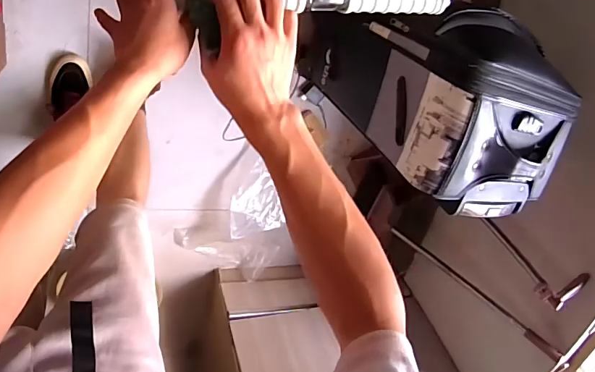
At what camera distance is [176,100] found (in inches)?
45.19

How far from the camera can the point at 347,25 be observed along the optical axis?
88.7cm

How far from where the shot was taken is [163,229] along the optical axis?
138.1cm

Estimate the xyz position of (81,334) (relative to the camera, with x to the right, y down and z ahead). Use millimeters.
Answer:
(-261, 202, 501)

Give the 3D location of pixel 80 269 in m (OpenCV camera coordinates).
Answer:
(-0.326, 0.138, 0.620)

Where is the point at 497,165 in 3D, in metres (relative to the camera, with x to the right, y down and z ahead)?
(0.339, -0.022, 0.691)

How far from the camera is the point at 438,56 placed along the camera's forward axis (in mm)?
671

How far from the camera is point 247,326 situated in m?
1.36

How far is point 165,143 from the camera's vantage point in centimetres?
121.7

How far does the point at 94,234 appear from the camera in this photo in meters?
0.69

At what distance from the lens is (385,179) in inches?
60.44

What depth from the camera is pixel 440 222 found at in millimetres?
1618

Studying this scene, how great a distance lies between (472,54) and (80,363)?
72.1cm

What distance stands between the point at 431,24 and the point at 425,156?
22.0 cm

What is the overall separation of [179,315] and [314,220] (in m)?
1.29
